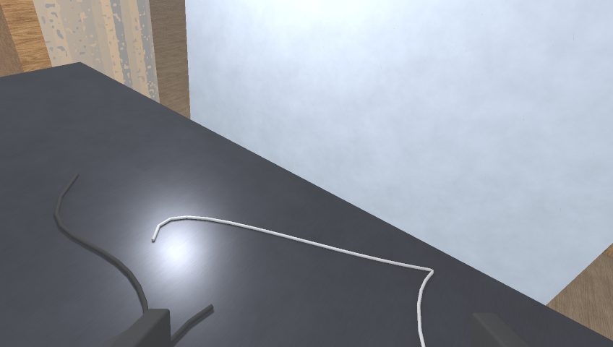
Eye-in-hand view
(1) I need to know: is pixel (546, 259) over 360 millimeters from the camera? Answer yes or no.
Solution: Yes
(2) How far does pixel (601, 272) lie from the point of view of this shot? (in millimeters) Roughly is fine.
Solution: 1520 millimeters
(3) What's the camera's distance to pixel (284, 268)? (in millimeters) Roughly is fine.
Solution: 422 millimeters
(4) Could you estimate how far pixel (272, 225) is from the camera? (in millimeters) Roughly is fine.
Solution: 476 millimeters
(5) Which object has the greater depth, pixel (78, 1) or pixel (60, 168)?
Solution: Pixel (78, 1)
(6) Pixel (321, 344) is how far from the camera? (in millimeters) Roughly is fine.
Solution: 353 millimeters
